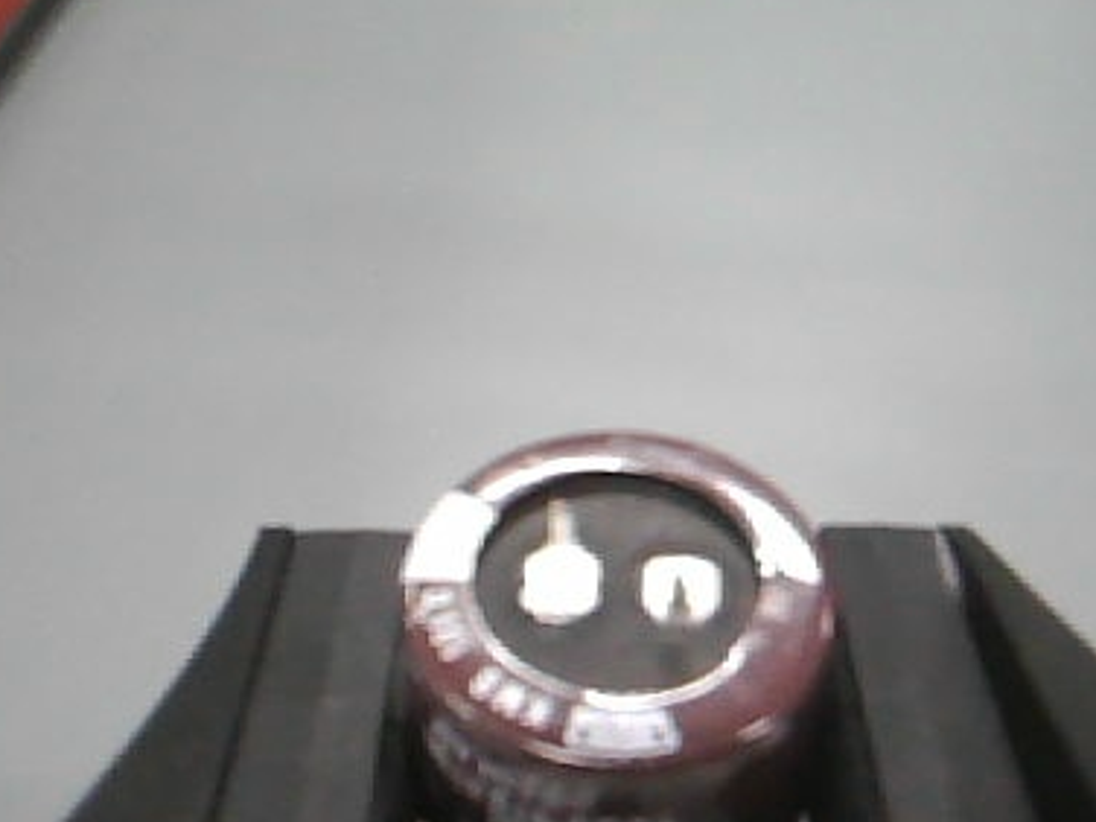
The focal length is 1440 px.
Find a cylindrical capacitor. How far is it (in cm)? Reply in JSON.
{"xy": [616, 596], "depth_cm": 11.3}
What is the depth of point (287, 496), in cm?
142.7
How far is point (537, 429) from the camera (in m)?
1.503
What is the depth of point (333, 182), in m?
1.766
